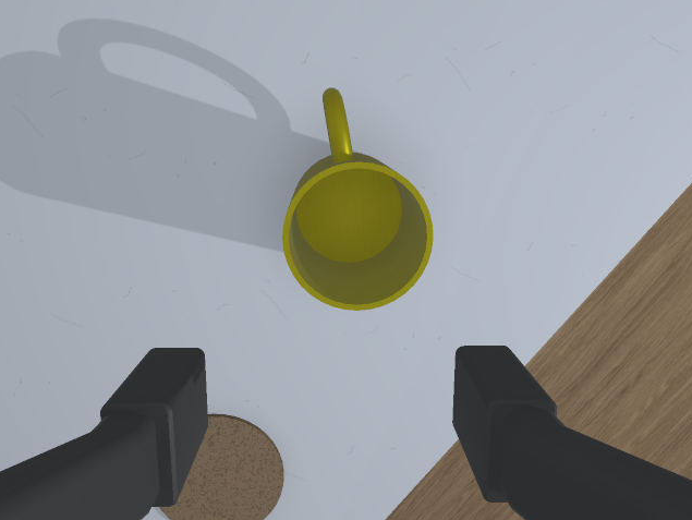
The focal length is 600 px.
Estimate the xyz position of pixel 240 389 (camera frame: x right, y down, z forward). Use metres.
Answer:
(-0.072, 0.088, 0.405)

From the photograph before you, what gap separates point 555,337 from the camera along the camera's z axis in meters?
1.107

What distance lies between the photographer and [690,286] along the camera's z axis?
43.14 inches

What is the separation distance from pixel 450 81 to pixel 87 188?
0.234m

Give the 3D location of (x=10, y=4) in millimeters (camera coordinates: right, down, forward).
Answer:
(-194, -148, 345)

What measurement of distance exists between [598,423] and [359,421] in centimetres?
90.2

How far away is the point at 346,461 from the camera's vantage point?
42.0 centimetres

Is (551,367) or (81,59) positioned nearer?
(81,59)

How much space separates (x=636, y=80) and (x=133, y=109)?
31.0cm

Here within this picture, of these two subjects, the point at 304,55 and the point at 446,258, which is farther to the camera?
the point at 446,258

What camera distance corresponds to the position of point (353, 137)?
1.215ft

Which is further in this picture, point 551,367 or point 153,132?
point 551,367

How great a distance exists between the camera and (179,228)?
1.242 ft

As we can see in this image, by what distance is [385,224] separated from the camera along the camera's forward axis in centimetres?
37.9

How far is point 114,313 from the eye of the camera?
38.9 centimetres

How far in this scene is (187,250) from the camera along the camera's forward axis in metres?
0.382

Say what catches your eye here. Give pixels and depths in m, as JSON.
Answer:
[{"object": "coaster", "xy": [231, 474], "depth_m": 0.414}, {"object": "mug", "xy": [355, 225], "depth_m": 0.379}]

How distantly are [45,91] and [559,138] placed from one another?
316 millimetres
